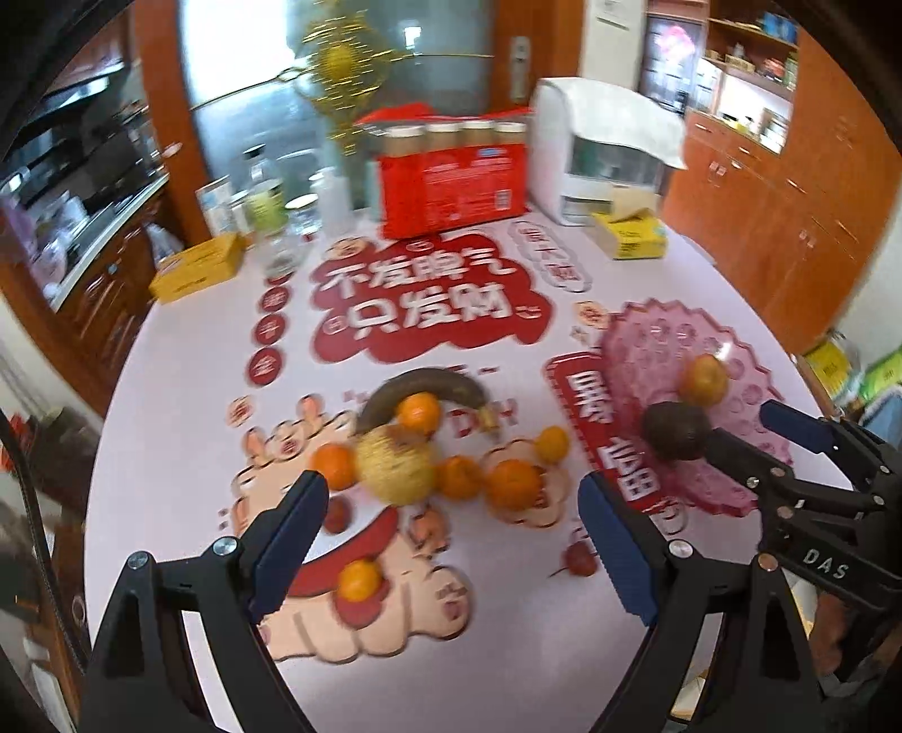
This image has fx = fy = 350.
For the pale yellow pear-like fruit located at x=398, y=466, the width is 7cm.
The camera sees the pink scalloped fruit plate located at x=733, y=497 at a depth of 24cm.
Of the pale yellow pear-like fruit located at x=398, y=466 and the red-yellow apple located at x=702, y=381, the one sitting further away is the red-yellow apple.
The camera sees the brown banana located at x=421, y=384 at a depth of 34cm.
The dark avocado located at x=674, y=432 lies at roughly 29cm from the camera.
